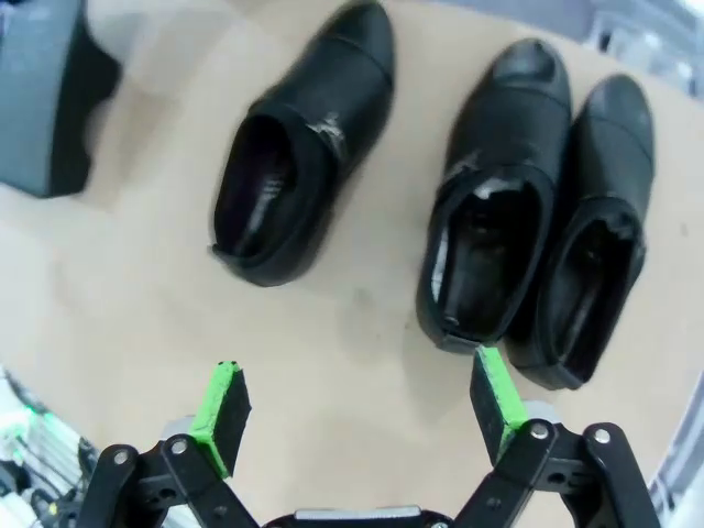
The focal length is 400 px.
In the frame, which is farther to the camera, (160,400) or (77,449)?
(77,449)

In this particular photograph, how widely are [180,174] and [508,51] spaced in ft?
1.09

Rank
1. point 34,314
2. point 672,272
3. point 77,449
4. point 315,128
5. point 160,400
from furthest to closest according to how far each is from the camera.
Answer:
1. point 77,449
2. point 34,314
3. point 160,400
4. point 672,272
5. point 315,128

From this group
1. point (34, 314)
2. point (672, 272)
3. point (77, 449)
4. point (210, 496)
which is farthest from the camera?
point (77, 449)

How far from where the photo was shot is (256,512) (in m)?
0.36

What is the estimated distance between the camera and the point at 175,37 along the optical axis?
1.233 ft

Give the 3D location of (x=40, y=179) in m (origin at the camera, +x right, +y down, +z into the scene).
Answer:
(-0.353, -0.106, 0.343)

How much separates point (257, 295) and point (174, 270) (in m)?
0.10

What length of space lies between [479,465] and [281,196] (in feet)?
0.96

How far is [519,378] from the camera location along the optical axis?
31.1 centimetres

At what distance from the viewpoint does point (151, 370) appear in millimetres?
384

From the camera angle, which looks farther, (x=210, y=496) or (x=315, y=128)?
(x=315, y=128)

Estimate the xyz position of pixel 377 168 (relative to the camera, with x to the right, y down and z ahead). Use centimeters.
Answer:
(2.1, -9.0, 33.3)

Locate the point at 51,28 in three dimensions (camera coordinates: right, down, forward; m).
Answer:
(-0.346, -0.282, 0.295)

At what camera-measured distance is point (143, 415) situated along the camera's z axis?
1.276 feet

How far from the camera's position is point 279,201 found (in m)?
0.32

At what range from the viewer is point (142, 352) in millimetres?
386

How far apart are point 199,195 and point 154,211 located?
0.06 m

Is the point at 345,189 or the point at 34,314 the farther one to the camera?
the point at 34,314

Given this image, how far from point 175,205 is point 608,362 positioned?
0.44 metres

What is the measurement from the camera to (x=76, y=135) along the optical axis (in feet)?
1.18

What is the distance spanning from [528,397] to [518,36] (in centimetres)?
32.7

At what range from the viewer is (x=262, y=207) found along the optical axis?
31.8 centimetres
